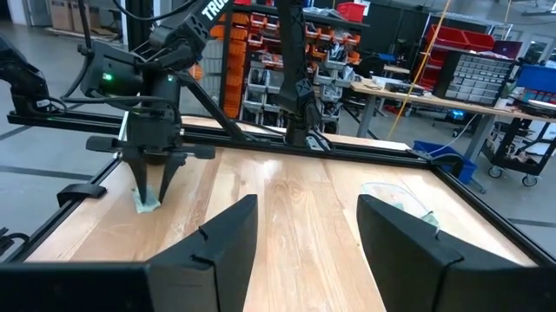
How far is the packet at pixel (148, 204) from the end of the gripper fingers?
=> Approximately 39.3 cm
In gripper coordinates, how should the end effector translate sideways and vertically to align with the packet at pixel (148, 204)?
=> 21.5 cm to the left and 16.5 cm down
